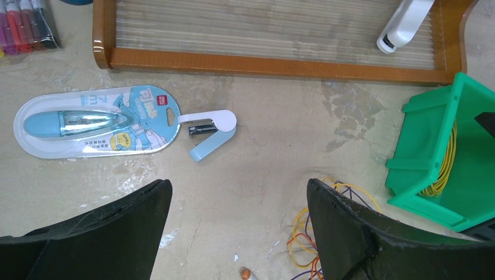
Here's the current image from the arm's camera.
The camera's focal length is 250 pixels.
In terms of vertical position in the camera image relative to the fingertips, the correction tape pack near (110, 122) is further up.
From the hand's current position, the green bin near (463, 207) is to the right.
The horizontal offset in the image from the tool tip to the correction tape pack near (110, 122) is 148 mm left.
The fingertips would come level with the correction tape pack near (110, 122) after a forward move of 121 mm.
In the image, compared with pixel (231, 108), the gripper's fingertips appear lower.
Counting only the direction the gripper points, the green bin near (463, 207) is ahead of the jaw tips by 84 mm.
